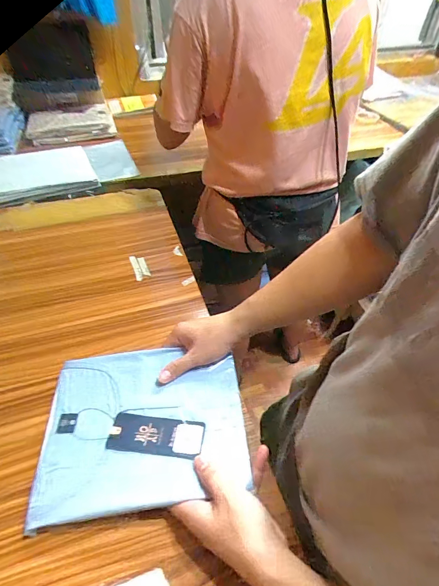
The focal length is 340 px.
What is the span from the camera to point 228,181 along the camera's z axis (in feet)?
2.44

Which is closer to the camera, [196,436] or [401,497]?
[401,497]

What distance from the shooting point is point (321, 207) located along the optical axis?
30.25 inches

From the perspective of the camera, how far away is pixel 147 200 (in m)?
0.85

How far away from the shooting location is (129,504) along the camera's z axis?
14.67 inches

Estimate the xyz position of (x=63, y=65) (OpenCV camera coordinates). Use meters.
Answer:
(-0.457, -0.664, 1.007)

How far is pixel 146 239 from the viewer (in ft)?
2.46

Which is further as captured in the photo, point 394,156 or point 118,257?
point 118,257

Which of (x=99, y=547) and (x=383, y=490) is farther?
(x=99, y=547)

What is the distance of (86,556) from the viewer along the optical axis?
0.37 metres

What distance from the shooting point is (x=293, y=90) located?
0.61 meters

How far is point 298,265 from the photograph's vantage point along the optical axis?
43.8 cm

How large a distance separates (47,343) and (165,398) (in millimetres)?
231

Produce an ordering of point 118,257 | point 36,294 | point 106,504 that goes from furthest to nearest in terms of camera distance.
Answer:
point 118,257 > point 36,294 > point 106,504

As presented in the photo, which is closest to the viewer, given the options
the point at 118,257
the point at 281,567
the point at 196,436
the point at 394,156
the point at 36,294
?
the point at 281,567

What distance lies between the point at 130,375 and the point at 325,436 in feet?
0.92

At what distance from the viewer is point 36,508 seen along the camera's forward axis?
38.4 centimetres

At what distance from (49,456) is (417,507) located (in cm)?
39.4

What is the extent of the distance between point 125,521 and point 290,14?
0.81 meters

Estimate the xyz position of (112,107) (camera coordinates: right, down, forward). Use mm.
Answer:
(-367, -636, 1180)

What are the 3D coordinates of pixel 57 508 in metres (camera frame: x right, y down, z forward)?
(-0.177, 0.236, 0.376)

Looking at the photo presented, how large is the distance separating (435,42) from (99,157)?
5.509 feet

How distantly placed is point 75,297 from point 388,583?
577 mm
